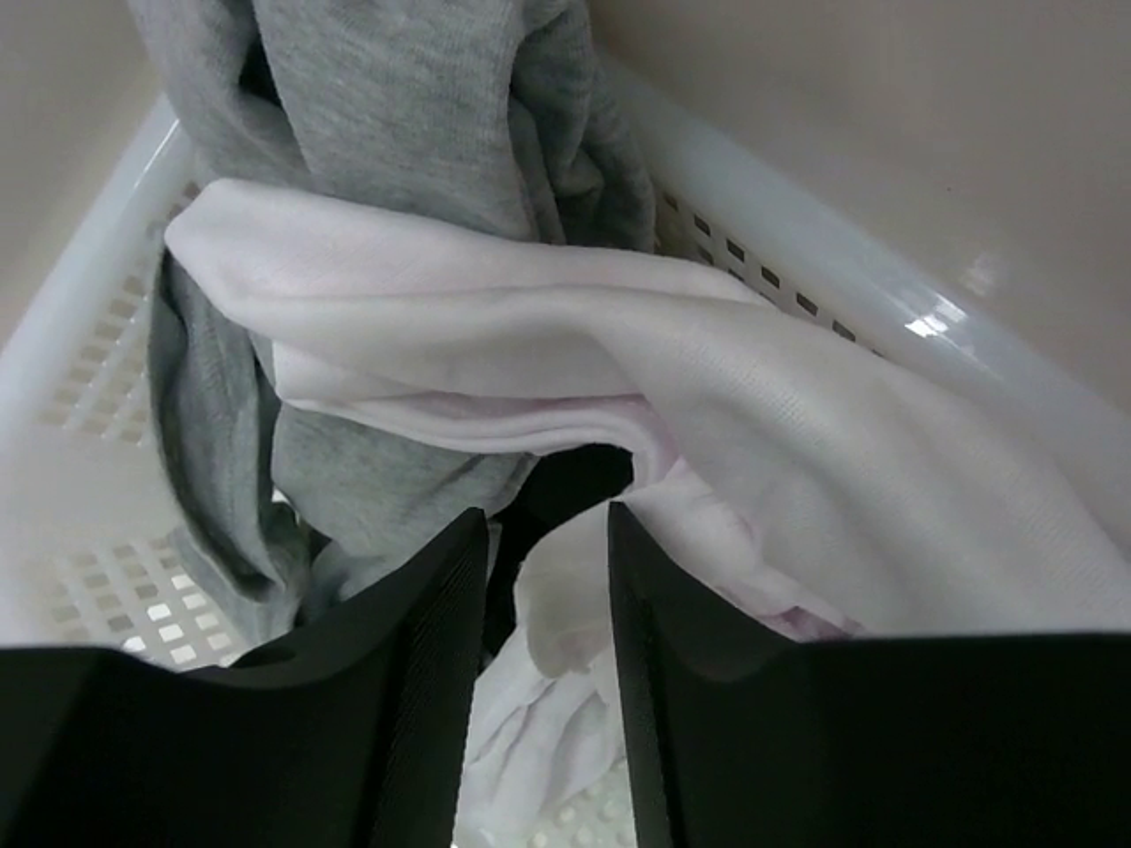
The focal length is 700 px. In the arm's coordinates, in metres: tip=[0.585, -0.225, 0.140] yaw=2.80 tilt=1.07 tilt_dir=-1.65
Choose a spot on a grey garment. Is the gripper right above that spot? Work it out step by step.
Grey garment: at (465, 113)
Where the gripper would land: (558, 520)
Gap right in the image ≈ 0.014 m (measured parallel to the ground, though from here the point appears left of the landing spot)
Gap up in the image ≈ 0.060 m
Image right, in the arm's axes = (cos(yaw), sin(yaw)) = (cos(2.80), sin(2.80)) = (-0.942, 0.335)
Image up, in the arm's axes = (-sin(yaw), cos(yaw)) = (-0.335, -0.942)
Move = gap right × image right + gap up × image up = 0.014 × (-0.942, 0.335) + 0.060 × (-0.335, -0.942) = (-0.033, -0.052) m
New position = tip + move = (0.585, -0.225) + (-0.033, -0.052) = (0.552, -0.277) m
Distance to move = √((-0.033)² + (-0.052)²) = 0.062 m
Lined up (within 0.02 m)? 0.062 ≥ 0.02, so no
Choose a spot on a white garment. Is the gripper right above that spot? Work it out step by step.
White garment: at (834, 493)
Where the gripper would land: (558, 520)
Gap right in the image ≈ 0.061 m
Gap up in the image ≈ 0.002 m
Image right, in the arm's axes = (cos(yaw), sin(yaw)) = (cos(2.80), sin(2.80)) = (-0.942, 0.335)
Image up, in the arm's axes = (-sin(yaw), cos(yaw)) = (-0.335, -0.942)
Move = gap right × image right + gap up × image up = 0.061 × (-0.942, 0.335) + 0.002 × (-0.335, -0.942) = (-0.058, 0.019) m
New position = tip + move = (0.585, -0.225) + (-0.058, 0.019) = (0.527, -0.206) m
Distance to move = √((-0.058)² + 0.019²) = 0.061 m
Lined up (within 0.02 m)? 0.061 ≥ 0.02, so no
